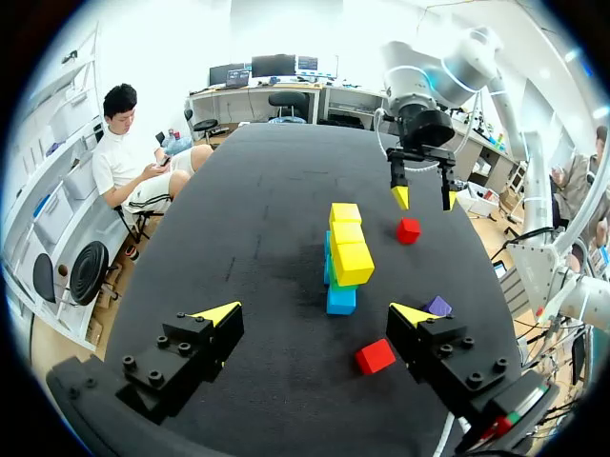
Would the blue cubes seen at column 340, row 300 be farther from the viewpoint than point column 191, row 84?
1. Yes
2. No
2
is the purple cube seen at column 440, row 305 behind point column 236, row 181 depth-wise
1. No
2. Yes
1
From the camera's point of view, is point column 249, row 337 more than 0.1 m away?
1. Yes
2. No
1
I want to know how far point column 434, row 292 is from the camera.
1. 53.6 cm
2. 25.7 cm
2
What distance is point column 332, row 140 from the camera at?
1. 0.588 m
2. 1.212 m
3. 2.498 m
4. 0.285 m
1
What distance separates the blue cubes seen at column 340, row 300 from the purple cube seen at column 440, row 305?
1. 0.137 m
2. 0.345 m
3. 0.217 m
1
